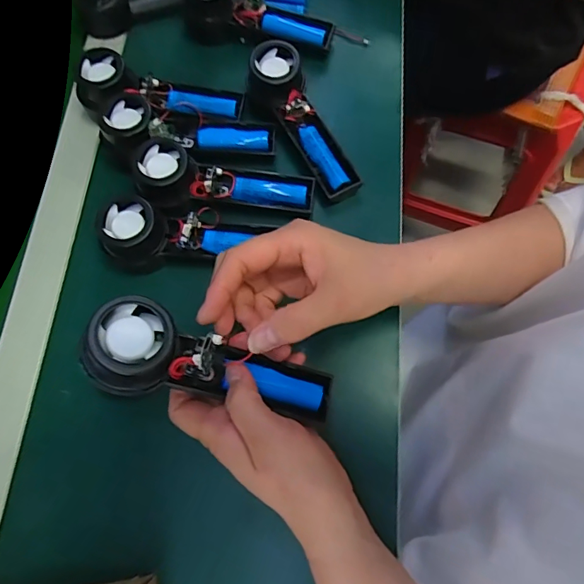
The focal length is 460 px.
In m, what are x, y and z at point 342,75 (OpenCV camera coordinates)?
(0.054, -0.232, 0.494)

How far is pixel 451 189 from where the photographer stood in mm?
1232

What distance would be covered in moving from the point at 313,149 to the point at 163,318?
9.28 inches

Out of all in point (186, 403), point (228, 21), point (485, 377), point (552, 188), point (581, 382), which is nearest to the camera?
point (581, 382)

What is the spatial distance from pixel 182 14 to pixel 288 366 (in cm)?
40.2

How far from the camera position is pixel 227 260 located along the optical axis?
0.28 metres

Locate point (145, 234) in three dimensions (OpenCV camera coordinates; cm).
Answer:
(-12.1, -4.8, 38.2)

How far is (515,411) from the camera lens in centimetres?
28.4

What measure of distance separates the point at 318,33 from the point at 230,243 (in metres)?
0.25

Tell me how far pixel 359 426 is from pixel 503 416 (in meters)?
0.13

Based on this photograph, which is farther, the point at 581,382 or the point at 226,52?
the point at 226,52

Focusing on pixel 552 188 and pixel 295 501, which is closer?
pixel 295 501

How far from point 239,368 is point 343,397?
0.491 feet

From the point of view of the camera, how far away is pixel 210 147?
1.426 ft

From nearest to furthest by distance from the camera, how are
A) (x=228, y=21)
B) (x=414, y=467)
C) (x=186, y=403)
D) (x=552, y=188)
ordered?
(x=186, y=403)
(x=414, y=467)
(x=228, y=21)
(x=552, y=188)

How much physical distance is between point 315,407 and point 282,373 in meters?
0.03

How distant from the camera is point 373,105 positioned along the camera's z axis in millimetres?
479

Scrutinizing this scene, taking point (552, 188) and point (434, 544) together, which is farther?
point (552, 188)

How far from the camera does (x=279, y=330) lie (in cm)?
26.8

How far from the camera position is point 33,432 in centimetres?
37.4

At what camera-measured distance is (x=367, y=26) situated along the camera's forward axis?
50.5 cm

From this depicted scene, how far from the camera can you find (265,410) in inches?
10.63

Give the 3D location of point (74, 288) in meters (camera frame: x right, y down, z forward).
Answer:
(-0.194, -0.003, 0.411)
